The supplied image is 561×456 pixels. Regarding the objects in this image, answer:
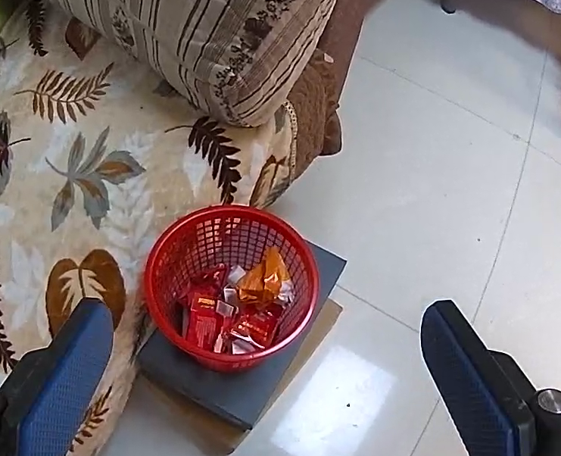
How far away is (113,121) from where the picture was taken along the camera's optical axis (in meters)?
0.674

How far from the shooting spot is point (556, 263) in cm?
113.5

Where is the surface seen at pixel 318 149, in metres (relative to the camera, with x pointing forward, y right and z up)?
(0.894, 0.074, 0.151)

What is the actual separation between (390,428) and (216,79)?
0.745 metres

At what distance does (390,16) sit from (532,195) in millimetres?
911

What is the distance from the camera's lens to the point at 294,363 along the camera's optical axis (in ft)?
2.828

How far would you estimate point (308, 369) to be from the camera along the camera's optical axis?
0.931 meters

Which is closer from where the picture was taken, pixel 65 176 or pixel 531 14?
pixel 65 176

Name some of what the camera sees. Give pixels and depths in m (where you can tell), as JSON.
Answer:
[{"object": "red mesh basket", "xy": [232, 286]}, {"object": "dark flat block", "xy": [231, 381], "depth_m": 0.663}]

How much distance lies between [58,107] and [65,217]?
0.223 meters

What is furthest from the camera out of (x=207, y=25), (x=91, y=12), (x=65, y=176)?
(x=91, y=12)

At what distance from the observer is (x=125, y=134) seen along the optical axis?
0.662 m

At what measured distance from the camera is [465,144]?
132.8cm

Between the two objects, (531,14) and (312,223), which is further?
(531,14)

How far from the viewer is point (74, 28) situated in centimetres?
79.3

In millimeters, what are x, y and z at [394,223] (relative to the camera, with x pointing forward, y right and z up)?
(1145, 286, 7)

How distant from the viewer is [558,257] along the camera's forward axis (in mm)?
1148

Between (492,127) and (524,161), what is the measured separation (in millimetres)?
158
